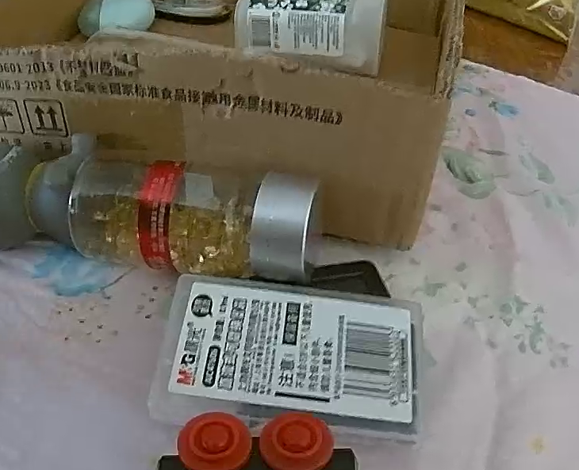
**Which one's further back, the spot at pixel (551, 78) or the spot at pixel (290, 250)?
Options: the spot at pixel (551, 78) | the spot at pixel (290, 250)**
the spot at pixel (551, 78)

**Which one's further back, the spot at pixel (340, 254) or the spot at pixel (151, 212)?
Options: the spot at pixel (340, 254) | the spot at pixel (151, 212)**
the spot at pixel (340, 254)

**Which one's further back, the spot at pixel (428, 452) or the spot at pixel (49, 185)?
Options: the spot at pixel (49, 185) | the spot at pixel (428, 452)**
the spot at pixel (49, 185)

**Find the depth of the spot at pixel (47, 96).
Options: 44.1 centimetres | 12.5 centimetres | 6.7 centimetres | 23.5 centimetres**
23.5 centimetres

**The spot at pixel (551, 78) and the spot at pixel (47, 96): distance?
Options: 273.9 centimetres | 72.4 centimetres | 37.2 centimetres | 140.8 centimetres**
37.2 centimetres

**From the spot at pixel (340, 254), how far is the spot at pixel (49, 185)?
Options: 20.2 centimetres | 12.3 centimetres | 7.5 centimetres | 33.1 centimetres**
12.3 centimetres

